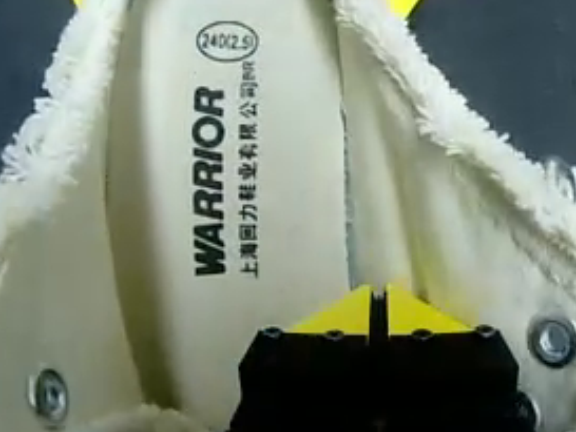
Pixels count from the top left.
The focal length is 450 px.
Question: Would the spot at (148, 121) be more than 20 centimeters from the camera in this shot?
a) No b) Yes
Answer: a

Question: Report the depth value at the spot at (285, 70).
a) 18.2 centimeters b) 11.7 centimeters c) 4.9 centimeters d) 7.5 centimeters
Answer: b

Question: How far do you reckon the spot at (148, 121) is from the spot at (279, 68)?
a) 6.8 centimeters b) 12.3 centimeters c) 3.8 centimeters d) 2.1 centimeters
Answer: c

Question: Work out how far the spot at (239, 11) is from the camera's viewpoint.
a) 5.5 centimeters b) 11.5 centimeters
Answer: b

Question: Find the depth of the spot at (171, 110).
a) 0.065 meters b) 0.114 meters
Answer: b

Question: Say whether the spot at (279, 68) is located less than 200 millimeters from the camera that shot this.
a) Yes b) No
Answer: a

